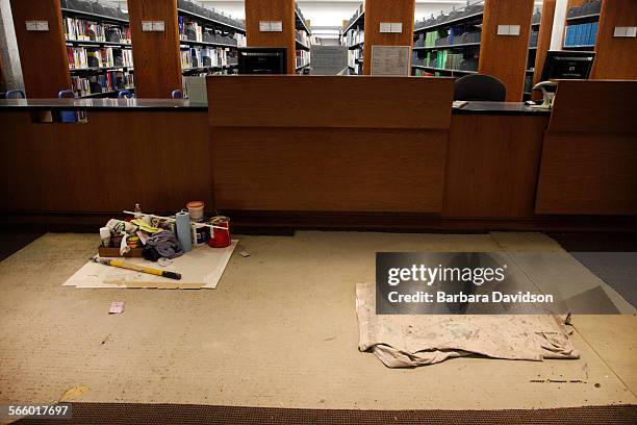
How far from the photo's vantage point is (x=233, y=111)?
3.00 meters

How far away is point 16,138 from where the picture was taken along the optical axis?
3.17 meters

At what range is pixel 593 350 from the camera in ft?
6.27

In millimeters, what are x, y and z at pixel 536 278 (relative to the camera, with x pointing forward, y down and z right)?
(2510, 358, 1181)

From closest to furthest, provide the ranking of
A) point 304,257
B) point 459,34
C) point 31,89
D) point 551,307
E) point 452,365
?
point 452,365
point 551,307
point 304,257
point 31,89
point 459,34

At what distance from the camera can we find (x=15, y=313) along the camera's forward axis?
7.14 feet

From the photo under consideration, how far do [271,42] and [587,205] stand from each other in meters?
4.18

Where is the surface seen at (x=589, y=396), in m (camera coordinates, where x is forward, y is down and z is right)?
(1.65, 0.65, 0.96)

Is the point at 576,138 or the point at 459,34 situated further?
the point at 459,34

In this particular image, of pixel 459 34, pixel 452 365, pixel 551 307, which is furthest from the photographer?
pixel 459 34

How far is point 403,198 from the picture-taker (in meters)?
3.15

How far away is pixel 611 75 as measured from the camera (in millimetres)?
5848

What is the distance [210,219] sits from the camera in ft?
10.1

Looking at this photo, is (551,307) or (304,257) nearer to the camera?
(551,307)

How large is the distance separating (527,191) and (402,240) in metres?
0.93

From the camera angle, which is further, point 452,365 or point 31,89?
point 31,89

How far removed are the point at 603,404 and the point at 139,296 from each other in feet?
6.70

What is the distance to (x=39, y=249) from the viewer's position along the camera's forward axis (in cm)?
291

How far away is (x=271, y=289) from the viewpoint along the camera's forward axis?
2432 mm

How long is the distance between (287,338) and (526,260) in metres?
1.57

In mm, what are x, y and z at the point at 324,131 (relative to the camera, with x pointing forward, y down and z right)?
(3051, -531, 38)

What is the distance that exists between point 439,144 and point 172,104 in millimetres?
1848

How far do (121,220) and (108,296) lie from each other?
99 cm
